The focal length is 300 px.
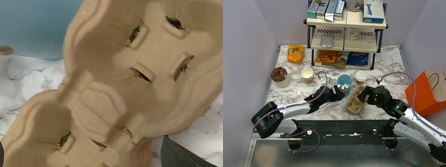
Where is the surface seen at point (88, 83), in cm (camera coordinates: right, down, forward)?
(-1.7, 0.0, 20.8)

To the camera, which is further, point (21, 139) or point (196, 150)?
point (196, 150)

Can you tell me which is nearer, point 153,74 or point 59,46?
point 153,74

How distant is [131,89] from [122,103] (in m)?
0.020

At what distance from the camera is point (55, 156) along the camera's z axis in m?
0.256

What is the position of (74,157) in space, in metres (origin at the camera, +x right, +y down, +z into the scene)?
(-0.032, 0.065, 0.250)

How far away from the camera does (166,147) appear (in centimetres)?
14.0

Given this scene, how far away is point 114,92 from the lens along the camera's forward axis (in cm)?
19.7

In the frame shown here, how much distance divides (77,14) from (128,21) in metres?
0.039

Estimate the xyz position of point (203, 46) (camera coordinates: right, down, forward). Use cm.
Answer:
(6.4, -2.5, 21.4)

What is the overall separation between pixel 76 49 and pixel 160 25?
6.5cm

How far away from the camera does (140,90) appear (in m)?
0.215

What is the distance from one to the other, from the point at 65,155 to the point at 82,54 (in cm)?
9.5

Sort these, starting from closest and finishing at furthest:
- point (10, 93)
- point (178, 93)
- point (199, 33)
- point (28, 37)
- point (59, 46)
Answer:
1. point (178, 93)
2. point (199, 33)
3. point (28, 37)
4. point (59, 46)
5. point (10, 93)

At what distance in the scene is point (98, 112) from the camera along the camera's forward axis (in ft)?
0.649

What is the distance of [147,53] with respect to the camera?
0.229 meters

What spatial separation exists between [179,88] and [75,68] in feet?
0.239

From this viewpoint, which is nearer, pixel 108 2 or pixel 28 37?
pixel 108 2

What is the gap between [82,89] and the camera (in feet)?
0.680

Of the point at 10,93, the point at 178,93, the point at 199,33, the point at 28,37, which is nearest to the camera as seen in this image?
the point at 178,93

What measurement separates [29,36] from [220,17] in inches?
5.47

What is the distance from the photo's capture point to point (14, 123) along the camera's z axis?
0.744 feet

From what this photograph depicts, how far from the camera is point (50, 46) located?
0.267 meters
